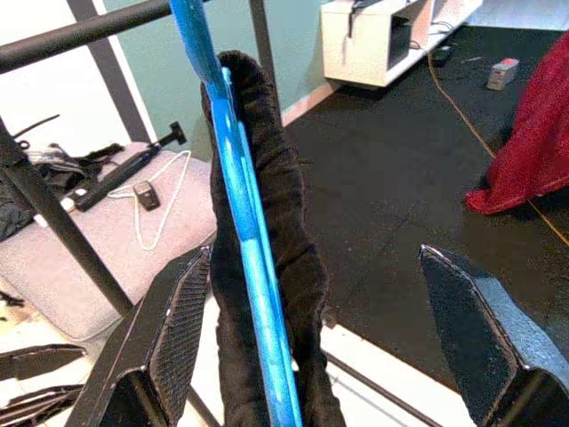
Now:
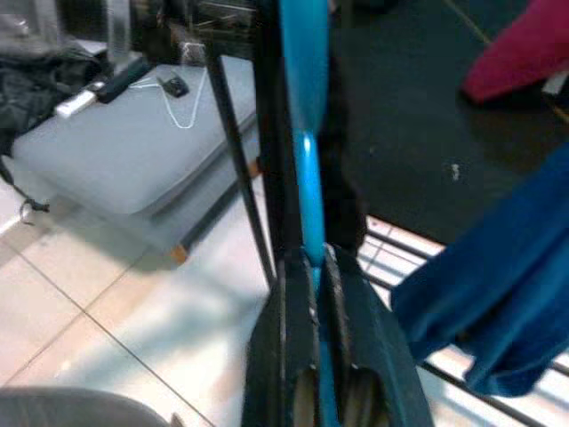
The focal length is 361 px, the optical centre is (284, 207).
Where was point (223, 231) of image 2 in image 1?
hidden
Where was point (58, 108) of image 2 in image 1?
[36, 218]
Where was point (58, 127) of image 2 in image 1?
[33, 236]
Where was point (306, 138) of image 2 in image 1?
moved
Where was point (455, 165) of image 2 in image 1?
hidden
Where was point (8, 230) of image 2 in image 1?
out of view
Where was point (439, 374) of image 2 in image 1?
out of view
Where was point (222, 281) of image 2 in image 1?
hidden
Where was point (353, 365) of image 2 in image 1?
on the gripper
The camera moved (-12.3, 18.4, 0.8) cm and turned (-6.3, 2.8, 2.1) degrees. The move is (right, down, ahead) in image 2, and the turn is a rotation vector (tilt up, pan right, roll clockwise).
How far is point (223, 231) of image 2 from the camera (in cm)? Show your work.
Same point in image 1: hidden, so can't triangulate
Estimated depth ≈ 102.6 cm
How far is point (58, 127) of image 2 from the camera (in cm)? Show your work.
Same point in image 1: (33, 236)
Lens distortion: small
Corrected for the turn = (33, 236) rotated by (6.3, -2.8, -2.1) degrees = (8, 206)
Parallax in y = 206 - 127 = 79 px
Pixels from centre = 206 - 207 = -1 px
Depth = (focal length × move down - pixels from centre × move ahead) / parallax = (361 × 18.4 - (-1) × 0.8) / 79 = (6642.4 - (-0.8)) / 79 = 6643.2 / 79 = 84.1 cm
